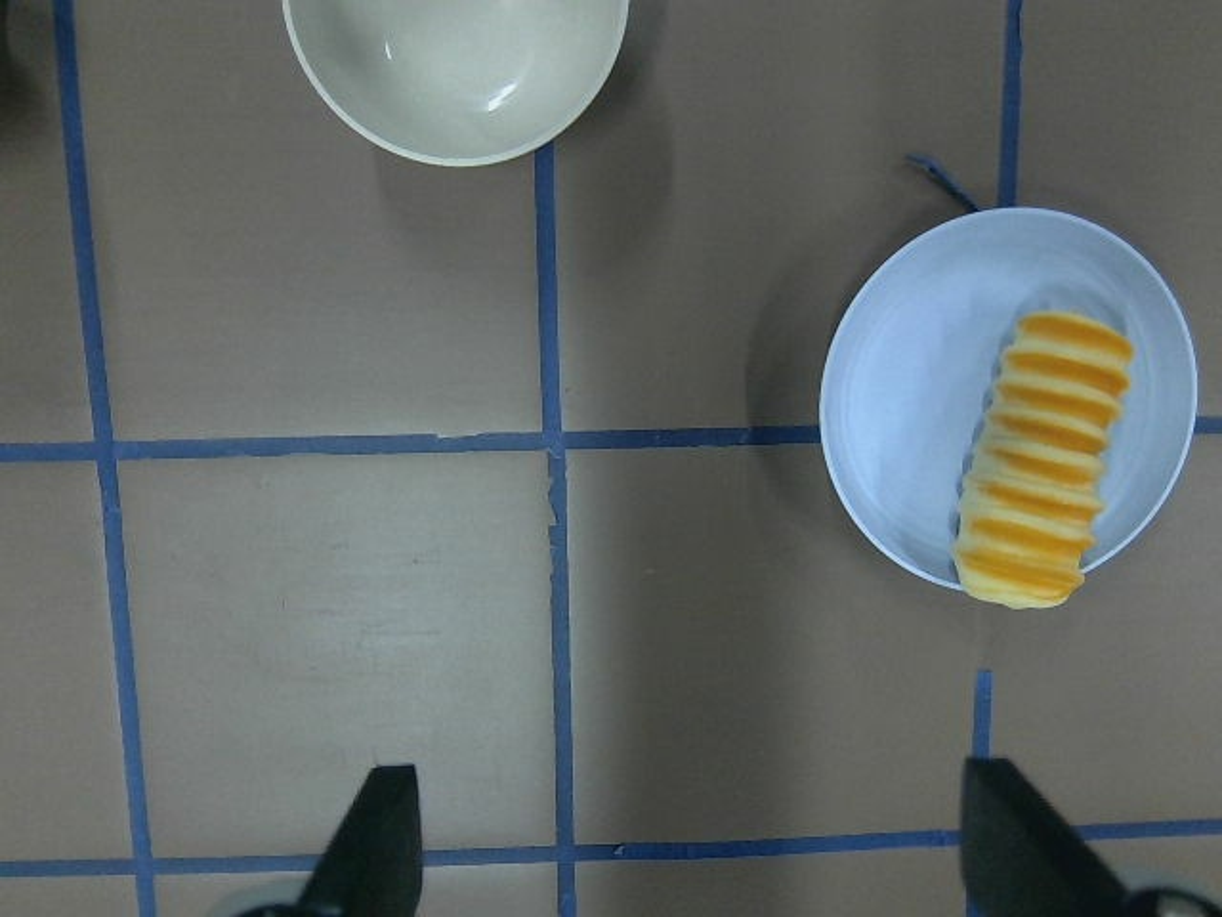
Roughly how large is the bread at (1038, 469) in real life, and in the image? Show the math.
True size ≈ 14.8 cm
Endpoints: (1004, 603), (1079, 316)
Size in the image = √((1079 - 1004)² + (603 - 316)²) = 297 px
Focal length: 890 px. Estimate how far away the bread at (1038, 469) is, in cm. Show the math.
Depth = focal length × true size / size in the image = 890 × 14.8 / 297 = 44.4 cm
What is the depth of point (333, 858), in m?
0.116
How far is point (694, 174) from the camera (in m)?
0.461
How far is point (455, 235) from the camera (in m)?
0.462
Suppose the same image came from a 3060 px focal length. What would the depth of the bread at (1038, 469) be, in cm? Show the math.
Depth = focal length × true size / size in the image = 3060 × 14.8 / 297 = 152.5 cm
